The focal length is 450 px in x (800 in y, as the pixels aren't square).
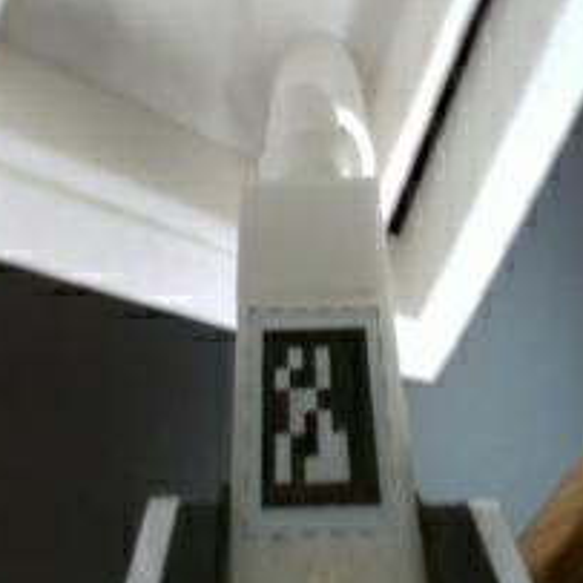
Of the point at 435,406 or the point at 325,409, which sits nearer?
the point at 325,409

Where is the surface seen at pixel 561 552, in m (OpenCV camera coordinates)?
(1.063, 0.579, 1.798)

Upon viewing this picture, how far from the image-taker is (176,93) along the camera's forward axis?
158 mm

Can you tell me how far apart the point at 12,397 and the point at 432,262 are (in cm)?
19.2

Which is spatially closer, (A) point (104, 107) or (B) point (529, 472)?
(A) point (104, 107)

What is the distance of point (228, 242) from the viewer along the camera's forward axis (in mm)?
153

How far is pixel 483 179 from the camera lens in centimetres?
15.4

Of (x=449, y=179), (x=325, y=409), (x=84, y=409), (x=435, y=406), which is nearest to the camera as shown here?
(x=325, y=409)

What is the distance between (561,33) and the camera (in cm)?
13.5

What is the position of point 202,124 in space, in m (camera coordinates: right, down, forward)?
(-0.032, -0.034, 0.164)

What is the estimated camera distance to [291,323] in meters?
0.083

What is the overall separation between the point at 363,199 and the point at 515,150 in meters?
0.086

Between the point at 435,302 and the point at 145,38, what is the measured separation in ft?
0.387

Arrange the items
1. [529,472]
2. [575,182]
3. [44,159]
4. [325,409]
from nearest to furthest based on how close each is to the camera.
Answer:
1. [325,409]
2. [44,159]
3. [575,182]
4. [529,472]

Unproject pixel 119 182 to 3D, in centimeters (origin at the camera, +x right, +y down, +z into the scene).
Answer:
(-5.3, -1.9, 14.0)

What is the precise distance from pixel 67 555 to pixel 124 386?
98 mm

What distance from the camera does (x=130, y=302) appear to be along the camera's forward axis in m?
0.199

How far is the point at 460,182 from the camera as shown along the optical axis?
162 mm

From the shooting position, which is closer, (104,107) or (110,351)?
(104,107)

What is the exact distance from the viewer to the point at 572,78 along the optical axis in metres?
0.142

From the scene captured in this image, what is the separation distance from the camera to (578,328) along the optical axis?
239 mm

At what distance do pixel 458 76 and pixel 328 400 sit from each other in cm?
11.8

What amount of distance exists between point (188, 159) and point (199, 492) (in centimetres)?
13.9
